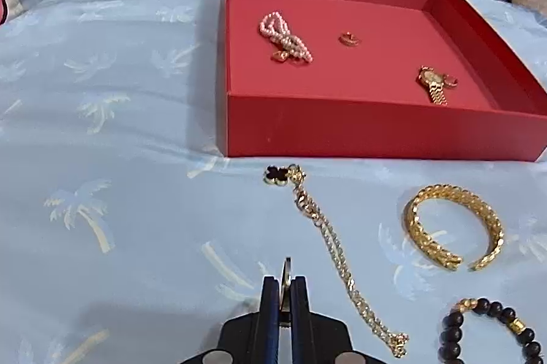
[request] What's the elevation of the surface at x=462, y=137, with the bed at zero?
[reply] About 23 mm.
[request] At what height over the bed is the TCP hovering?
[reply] About 29 mm.
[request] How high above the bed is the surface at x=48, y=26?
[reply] About 20 mm.
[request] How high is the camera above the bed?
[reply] About 146 mm.
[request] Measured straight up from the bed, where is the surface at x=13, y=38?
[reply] About 18 mm.
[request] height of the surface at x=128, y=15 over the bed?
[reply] About 15 mm.
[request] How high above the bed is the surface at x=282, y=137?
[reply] About 17 mm.
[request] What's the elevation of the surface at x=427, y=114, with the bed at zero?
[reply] About 39 mm.
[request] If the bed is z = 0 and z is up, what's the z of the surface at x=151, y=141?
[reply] About 0 mm.
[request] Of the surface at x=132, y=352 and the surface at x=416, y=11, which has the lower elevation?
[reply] The surface at x=132, y=352.
